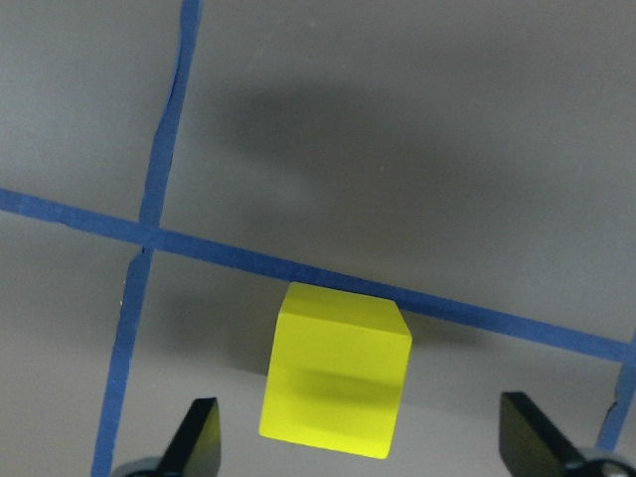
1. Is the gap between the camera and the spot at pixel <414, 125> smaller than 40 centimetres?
Yep.
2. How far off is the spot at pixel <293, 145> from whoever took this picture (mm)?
206 millimetres.
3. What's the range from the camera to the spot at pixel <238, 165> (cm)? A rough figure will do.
21 centimetres.
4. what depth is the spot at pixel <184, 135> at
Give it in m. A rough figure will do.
0.21 metres.
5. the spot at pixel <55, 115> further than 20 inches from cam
Nope.
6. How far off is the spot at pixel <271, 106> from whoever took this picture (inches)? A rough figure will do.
8 inches.
